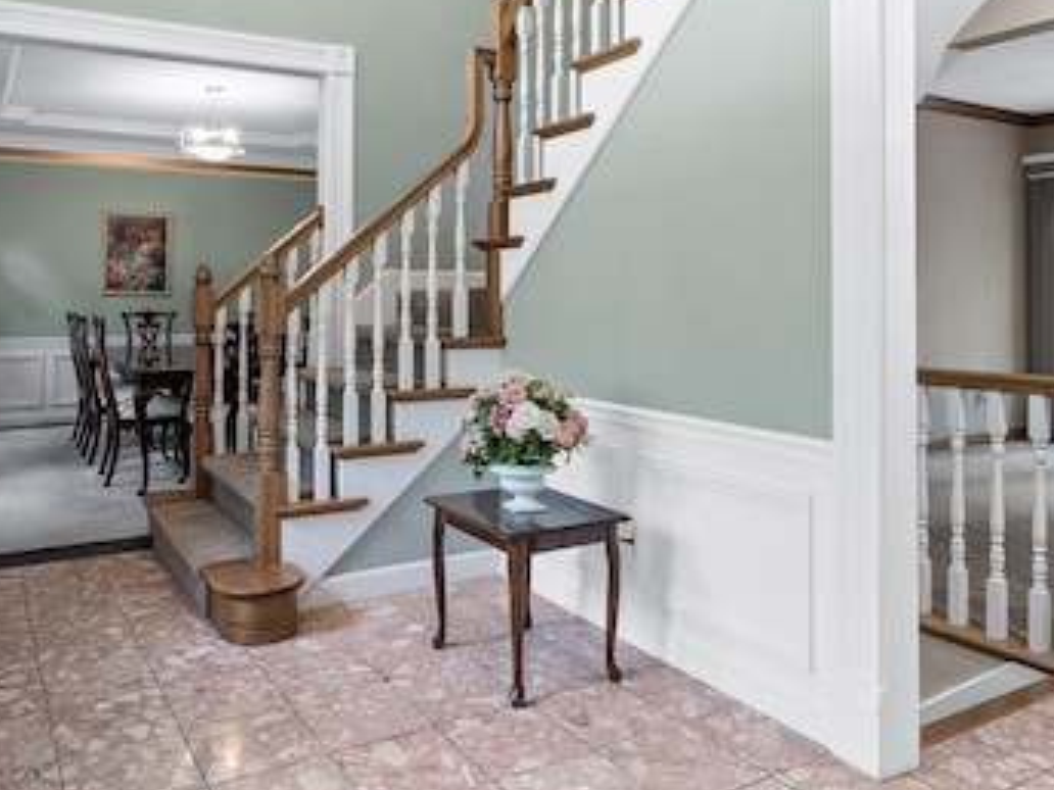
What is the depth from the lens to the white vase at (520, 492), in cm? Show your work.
Edge pixels: (489, 469), (550, 469)
Physical size parallel to the image plane ≈ 20.5 cm
Apparent size = 550 - 489 = 61 px
Focal length ≈ 900 px
Distance = focal length * physical size / apparent size = 900 * 20.5 / 61 = 302.5 cm
